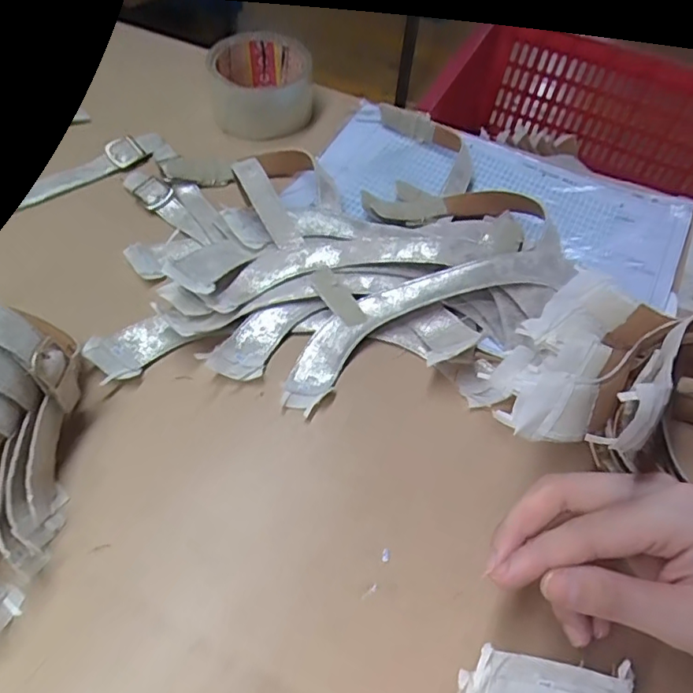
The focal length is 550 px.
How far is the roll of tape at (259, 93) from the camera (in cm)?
50.4
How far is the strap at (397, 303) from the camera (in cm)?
36.5
